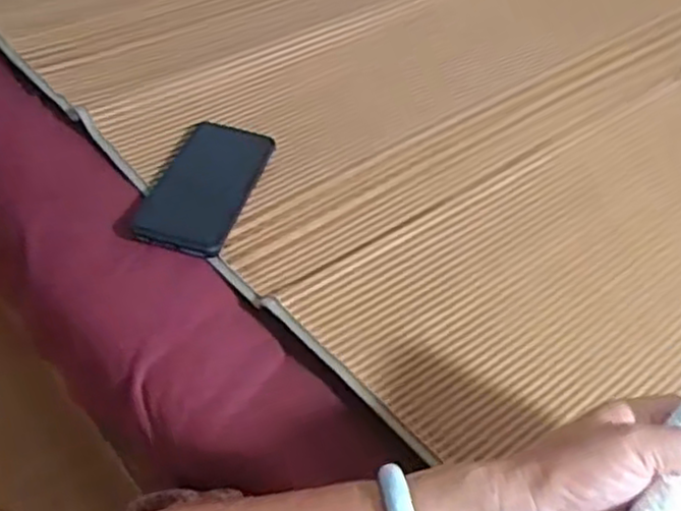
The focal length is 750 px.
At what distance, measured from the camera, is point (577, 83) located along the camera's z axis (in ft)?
2.77

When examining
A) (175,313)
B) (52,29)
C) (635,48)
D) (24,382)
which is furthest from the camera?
(24,382)

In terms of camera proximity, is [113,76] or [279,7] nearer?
[113,76]

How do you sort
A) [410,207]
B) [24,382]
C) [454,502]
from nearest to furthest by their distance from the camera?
1. [454,502]
2. [410,207]
3. [24,382]

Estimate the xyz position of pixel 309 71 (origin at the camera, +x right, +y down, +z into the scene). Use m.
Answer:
(-0.034, -0.205, 0.841)

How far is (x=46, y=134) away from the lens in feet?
2.43

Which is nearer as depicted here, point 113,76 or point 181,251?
point 181,251

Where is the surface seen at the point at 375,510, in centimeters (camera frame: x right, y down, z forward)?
(1.7, 12.6, 37.1)

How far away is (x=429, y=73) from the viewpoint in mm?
910

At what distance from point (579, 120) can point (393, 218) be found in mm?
265

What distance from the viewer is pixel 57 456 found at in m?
1.08

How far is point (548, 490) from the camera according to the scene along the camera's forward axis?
1.137ft

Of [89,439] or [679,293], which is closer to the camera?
[679,293]

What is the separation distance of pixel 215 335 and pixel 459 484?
0.27m

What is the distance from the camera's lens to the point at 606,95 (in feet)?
2.75

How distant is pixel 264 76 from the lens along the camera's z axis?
808mm

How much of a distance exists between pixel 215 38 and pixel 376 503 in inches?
24.54

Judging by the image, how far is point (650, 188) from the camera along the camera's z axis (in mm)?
740

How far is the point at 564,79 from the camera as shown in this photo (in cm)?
84.4

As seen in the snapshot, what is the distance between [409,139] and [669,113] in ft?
1.02

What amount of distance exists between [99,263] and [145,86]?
207 millimetres

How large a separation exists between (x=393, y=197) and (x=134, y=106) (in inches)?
10.67

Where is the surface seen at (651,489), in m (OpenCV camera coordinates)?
(0.140, 0.105, 0.339)
